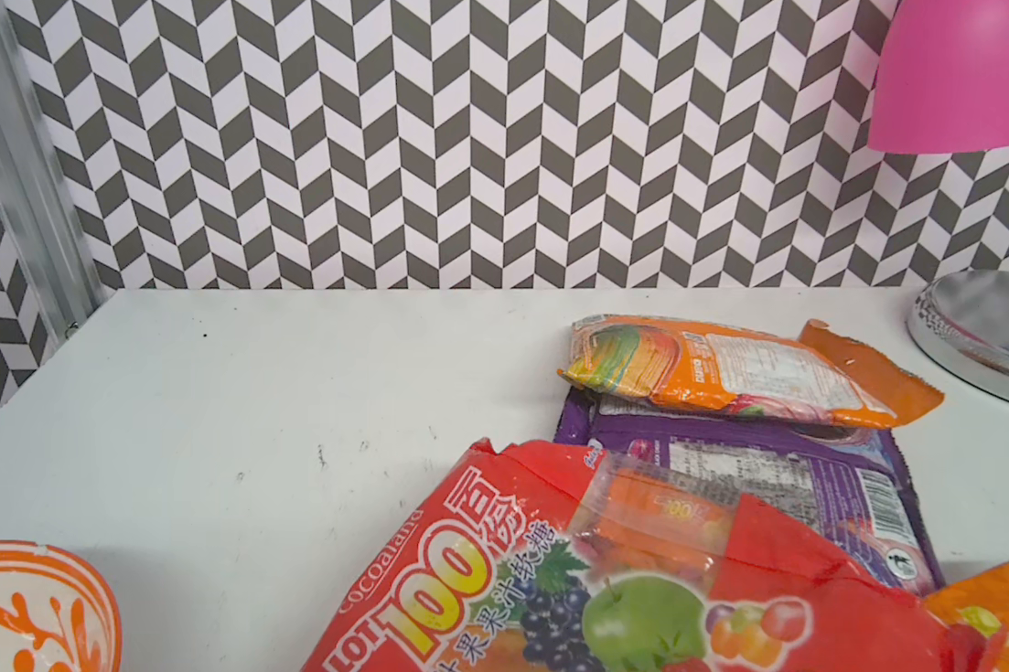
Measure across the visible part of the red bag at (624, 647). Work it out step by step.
Real size ≈ 19.4 cm
Endpoints: (317, 647), (984, 647)
Size in the image = 984 - 317 = 667 px
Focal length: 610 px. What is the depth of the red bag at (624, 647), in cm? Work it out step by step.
Depth = focal length * real size / size in the image = 610 * 19.4 / 667 = 17.7 cm
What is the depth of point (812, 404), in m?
0.275
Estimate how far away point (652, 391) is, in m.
0.285
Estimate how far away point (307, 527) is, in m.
0.280
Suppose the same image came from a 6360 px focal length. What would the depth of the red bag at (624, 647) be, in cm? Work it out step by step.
Depth = focal length * real size / size in the image = 6360 * 19.4 / 667 = 185.0 cm
